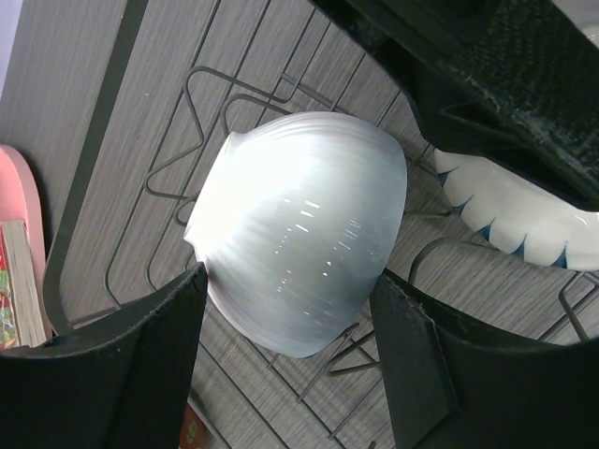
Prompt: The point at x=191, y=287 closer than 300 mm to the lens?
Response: yes

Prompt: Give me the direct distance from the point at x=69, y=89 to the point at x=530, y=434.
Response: ~484 mm

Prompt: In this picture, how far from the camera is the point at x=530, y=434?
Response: ~56 mm

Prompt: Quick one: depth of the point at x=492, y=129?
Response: ~104 mm

